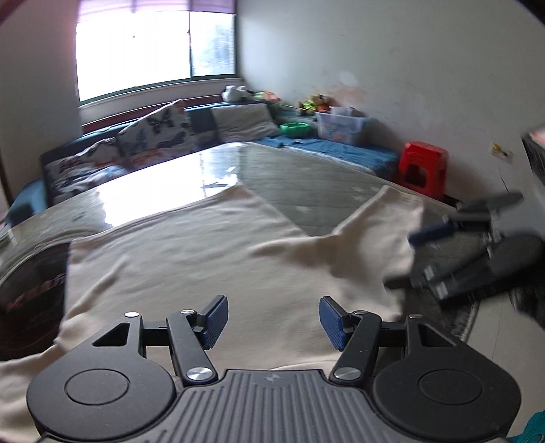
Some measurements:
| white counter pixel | Not in the image. |
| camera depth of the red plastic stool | 1.45m. |
